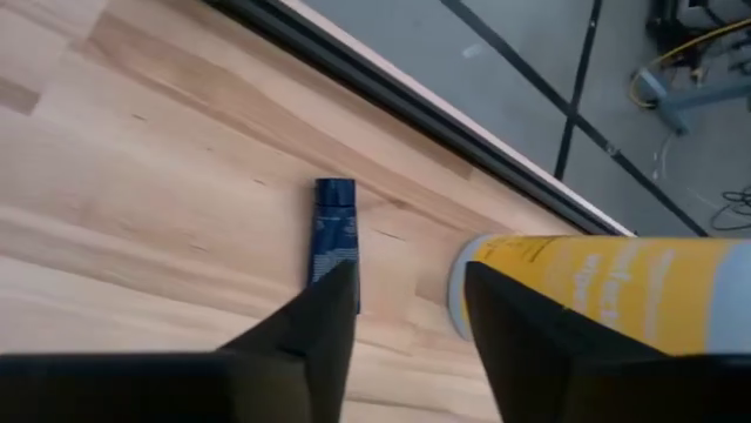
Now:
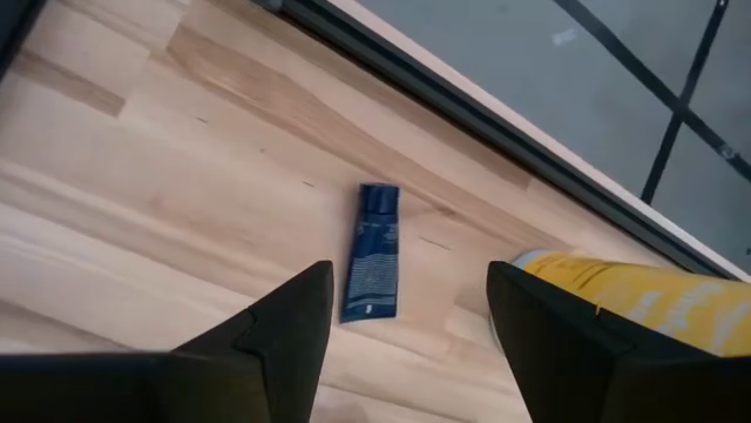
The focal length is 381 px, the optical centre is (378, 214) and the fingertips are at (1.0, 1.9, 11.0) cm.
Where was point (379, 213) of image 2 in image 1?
[339, 206]
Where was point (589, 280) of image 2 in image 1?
[537, 254]
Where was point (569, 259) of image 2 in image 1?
[516, 238]
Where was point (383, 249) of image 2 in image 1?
[344, 243]
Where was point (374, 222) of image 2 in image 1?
[334, 216]
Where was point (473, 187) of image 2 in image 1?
[421, 178]
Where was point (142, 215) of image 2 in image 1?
[69, 226]
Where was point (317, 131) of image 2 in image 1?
[265, 127]
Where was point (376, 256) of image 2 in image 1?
[337, 251]
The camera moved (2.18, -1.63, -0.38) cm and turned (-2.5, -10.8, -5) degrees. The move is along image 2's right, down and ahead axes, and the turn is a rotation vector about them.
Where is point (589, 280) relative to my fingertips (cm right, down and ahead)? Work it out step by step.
Same point in image 1: (537, 254)
Lens distortion: small
With the camera's turn undone = (537, 254) rotated by (2.5, 10.8, 5) degrees = (625, 259)
Parallax in x = 625 − 589 = 36 px
Pixels from centre = 625 − 378 = 247 px
Depth = (focal length × move right − pixels from centre × move ahead) ÷ parallax = (381 × 2.18 − 247 × (-0.38)) ÷ 36 = (830.58 − (-93.86)) ÷ 36 = 924.44 ÷ 36 = 25.7 cm
Right of the camera ≈ 14.4 cm
Down from the camera ≈ 4.4 cm
Offset = (right, down, depth) − fingertips = (14.4, 4.4, 25.7) − (1.0, 1.9, 11.0) = (13.4, 2.5, 14.7) cm
Would closing now pinch that exact spot? no
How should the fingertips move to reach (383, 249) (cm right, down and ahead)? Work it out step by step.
Same point in image 1: (344, 243)
Lens distortion: small
With the camera's turn undone = (344, 243) rotated by (2.5, 10.8, 5) degrees = (414, 226)
Parallax in x = 414 − 383 = 31 px
Pixels from centre = 414 − 378 = 36 px
Depth = (focal length × move right − pixels from centre × move ahead) ÷ parallax = (381 × 2.18 − 36 × (-0.38)) ÷ 31 = (830.58 − (-13.68)) ÷ 31 = 844.26 ÷ 31 = 27.2 cm
Right of the camera = (x − centre x) × depth ÷ focal length = (383 − 378) × 27.2 ÷ 381 = 0.4 cm
Down from the camera = (y − centre y) × depth ÷ focal length = (249 − 214) × 27.2 ÷ 381 = 2.5 cm
Offset = (right, down, depth) − fingertips = (0.4, 2.5, 27.2) − (1.0, 1.9, 11.0) = (-0.6, 0.6, 16.2) cm
Would closing now pinch that exact spot? no
